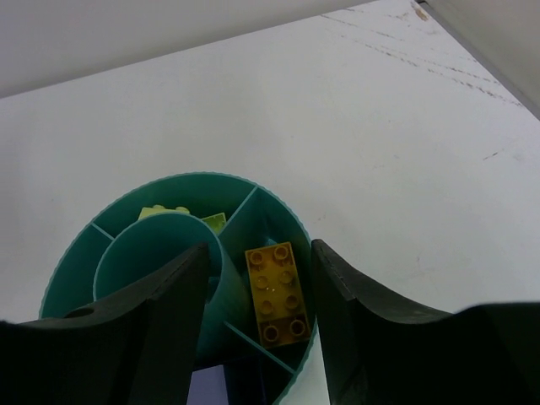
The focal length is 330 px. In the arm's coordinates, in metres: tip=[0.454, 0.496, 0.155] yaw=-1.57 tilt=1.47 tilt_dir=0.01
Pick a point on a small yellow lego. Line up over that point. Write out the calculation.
Small yellow lego: at (276, 290)
Going straight down, the gripper lands at: (271, 299)
Error right in the image ~ 0.003 m
Error up in the image ~ 0.006 m
Image right, in the arm's axes = (cos(yaw), sin(yaw)) = (cos(-1.57), sin(-1.57)) = (0.001, -1.000)
Image up, in the arm's axes = (-sin(yaw), cos(yaw)) = (1.000, 0.001)
Move = error right * image right + error up * image up = 0.003 * (0.001, -1.000) + 0.006 * (1.000, 0.001) = (0.006, -0.003) m
New position = tip + move = (0.454, 0.496) + (0.006, -0.003) = (0.460, 0.493) m
Distance to move = sqrt(0.006**2 + (-0.003)**2) = 0.007 m
Already lined up (within 0.02 m)? 0.007 < 0.02, so yes
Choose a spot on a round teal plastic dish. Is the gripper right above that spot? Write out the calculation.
Round teal plastic dish: at (116, 242)
Going straight down, the gripper lands at: (271, 299)
Error right in the image ~ -0.073 m
Error up in the image ~ 0.010 m
Image right, in the arm's axes = (cos(yaw), sin(yaw)) = (cos(-1.57), sin(-1.57)) = (0.001, -1.000)
Image up, in the arm's axes = (-sin(yaw), cos(yaw)) = (1.000, 0.001)
Move = error right * image right + error up * image up = -0.073 * (0.001, -1.000) + 0.010 * (1.000, 0.001) = (0.010, 0.073) m
New position = tip + move = (0.454, 0.496) + (0.010, 0.073) = (0.464, 0.569) m
Distance to move = sqrt(0.010**2 + 0.073**2) = 0.074 m
Lined up (within 0.02 m)? 0.074 >= 0.02, so no
